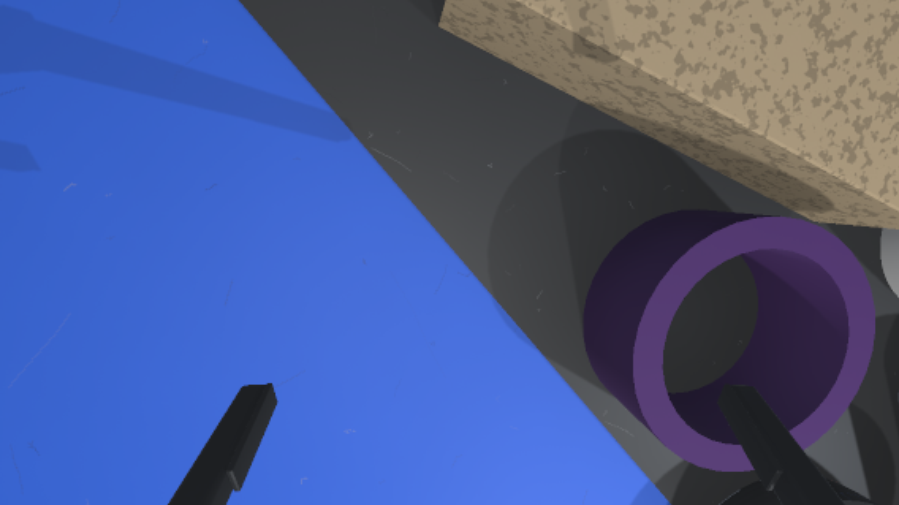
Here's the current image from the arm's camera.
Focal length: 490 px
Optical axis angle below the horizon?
80 deg

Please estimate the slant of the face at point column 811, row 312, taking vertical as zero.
0 deg

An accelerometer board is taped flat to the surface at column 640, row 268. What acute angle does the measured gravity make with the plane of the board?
0 deg

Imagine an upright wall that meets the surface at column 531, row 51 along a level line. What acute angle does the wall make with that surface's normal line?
90 deg

